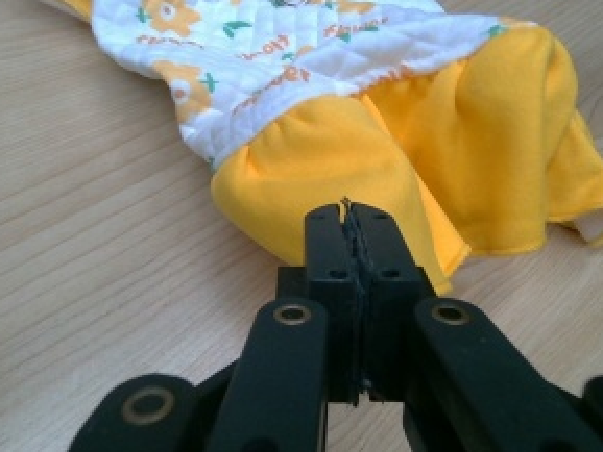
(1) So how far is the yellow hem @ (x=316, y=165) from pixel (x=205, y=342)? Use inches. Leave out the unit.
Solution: 3.0
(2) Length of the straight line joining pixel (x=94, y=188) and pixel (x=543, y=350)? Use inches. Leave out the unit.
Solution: 7.5
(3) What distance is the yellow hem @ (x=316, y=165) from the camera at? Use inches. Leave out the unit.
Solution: 5.2
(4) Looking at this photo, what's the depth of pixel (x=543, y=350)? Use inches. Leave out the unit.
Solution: 6.9
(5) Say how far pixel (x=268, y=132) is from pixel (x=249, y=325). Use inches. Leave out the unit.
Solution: 2.8
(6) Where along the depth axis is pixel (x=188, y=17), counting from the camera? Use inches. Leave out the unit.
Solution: 9.3
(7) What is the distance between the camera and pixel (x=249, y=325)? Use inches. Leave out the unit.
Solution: 6.5
